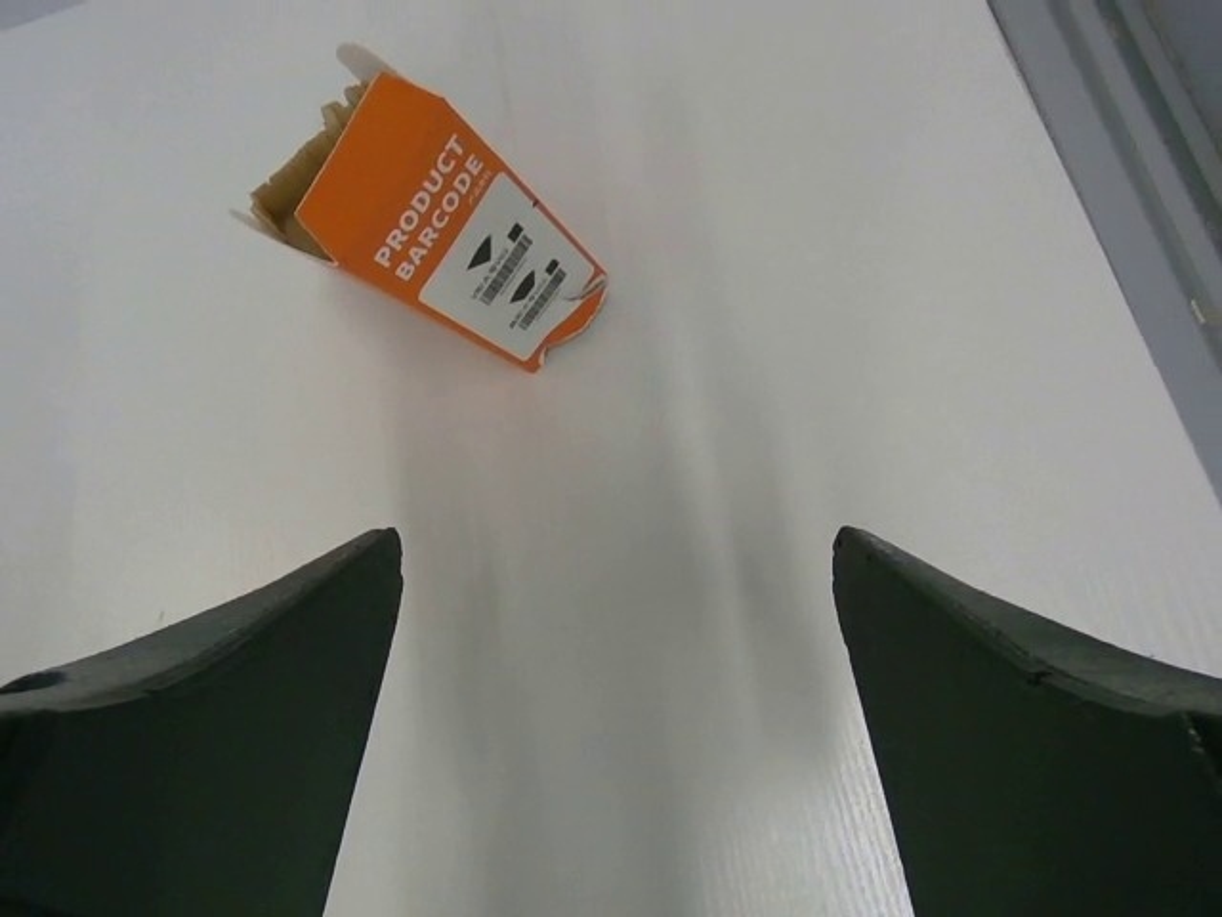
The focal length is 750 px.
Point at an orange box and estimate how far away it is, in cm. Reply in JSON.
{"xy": [396, 195], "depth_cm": 19.6}
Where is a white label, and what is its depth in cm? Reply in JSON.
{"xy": [510, 277], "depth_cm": 25.5}
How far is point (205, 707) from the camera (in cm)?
8.0
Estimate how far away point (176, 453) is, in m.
0.339
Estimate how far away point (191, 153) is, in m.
0.388
